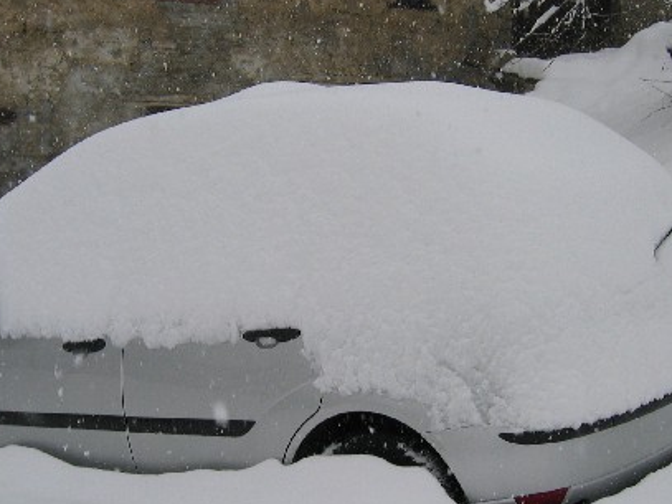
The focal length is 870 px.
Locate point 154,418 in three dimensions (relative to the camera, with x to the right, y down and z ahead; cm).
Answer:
(-71, 65, 334)

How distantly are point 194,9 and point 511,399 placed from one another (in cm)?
1389

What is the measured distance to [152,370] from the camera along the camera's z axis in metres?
3.32

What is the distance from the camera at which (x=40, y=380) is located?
11.8 ft

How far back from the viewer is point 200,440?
326 cm

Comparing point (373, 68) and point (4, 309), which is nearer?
point (4, 309)

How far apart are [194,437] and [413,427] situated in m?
0.91

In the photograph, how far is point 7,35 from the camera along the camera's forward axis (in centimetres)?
1456

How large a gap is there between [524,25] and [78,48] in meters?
8.24

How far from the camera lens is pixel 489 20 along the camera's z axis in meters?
16.7

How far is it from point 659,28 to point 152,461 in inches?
540

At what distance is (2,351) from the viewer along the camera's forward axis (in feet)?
12.2

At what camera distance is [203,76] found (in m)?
15.6

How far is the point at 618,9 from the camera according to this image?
16.7m

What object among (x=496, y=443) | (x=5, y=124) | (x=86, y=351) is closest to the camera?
(x=496, y=443)

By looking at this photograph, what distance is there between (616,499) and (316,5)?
14.0m

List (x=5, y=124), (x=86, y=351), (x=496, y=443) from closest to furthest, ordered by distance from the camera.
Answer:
(x=496, y=443)
(x=86, y=351)
(x=5, y=124)

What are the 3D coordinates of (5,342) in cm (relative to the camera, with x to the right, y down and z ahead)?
(-142, 39, 370)

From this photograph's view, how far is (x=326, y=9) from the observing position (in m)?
15.9

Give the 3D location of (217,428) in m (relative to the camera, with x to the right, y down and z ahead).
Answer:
(-0.45, 0.66, 3.21)

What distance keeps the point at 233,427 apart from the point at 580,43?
14937 millimetres

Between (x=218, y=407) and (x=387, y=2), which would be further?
(x=387, y=2)

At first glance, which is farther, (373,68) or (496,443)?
(373,68)
